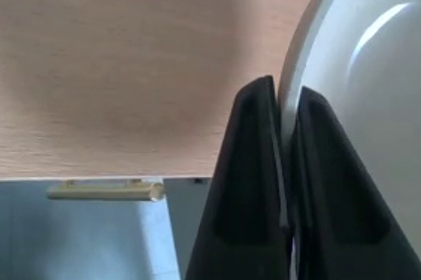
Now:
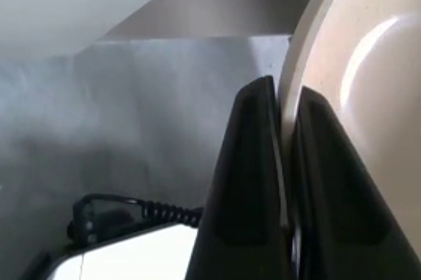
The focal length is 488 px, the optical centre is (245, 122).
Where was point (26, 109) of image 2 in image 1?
out of view
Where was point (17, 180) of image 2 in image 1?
out of view
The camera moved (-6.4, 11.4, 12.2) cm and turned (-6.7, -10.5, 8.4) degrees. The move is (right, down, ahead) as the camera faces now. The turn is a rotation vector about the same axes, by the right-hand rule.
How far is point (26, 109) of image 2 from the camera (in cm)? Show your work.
In image 1: out of view, so can't triangulate
Depth by eye ≈ 69.1 cm
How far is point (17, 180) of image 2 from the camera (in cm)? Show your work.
In image 1: out of view, so can't triangulate
Depth by eye ≈ 68.3 cm
